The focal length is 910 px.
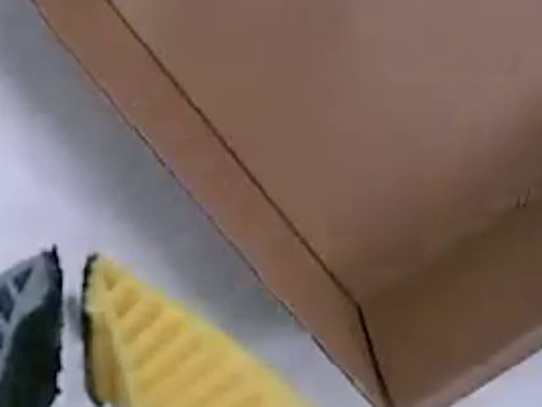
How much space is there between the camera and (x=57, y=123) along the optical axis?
234mm

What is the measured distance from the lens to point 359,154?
238 millimetres

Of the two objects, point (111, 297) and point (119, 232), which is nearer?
point (111, 297)

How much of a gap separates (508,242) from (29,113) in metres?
0.123

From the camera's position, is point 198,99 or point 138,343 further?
point 198,99

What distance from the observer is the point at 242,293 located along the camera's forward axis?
0.808ft

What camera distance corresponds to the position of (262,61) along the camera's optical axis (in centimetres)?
23.2

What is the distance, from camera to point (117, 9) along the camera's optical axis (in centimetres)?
22.7

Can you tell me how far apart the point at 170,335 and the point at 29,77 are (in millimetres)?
133

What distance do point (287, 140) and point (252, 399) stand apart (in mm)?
135

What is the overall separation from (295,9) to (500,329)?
0.296 ft

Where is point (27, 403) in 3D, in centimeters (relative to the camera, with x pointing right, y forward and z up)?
(-2.9, 10.9, -2.4)

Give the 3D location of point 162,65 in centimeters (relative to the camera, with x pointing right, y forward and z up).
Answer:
(-2.8, 23.1, 3.5)

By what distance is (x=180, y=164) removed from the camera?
0.192 meters

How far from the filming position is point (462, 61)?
0.767 ft

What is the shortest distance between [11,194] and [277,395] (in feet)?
0.488

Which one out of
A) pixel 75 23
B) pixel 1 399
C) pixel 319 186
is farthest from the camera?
pixel 319 186

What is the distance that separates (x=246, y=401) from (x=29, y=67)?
149 millimetres

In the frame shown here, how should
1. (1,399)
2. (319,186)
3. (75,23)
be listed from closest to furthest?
(1,399)
(75,23)
(319,186)

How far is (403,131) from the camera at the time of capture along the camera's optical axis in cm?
23.7

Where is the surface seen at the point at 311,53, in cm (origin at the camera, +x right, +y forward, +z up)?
(1.0, 23.2, 3.8)

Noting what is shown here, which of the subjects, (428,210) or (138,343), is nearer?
(138,343)

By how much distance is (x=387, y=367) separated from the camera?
0.210 metres
